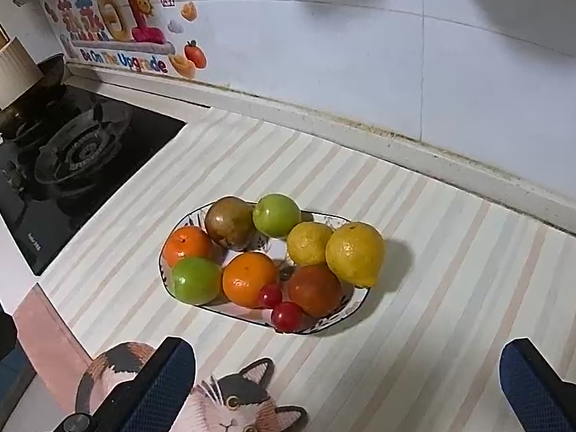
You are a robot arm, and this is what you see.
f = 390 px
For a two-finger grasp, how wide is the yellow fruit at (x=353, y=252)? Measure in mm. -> Looks like 59 millimetres.
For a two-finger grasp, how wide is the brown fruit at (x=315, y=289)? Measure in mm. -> Looks like 56 millimetres.
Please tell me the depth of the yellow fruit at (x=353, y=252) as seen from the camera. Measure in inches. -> Around 15.1 inches.
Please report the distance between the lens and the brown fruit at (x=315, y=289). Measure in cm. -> About 38.7 centimetres from the camera.
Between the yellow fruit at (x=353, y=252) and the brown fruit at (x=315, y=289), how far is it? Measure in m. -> 0.054 metres or so.
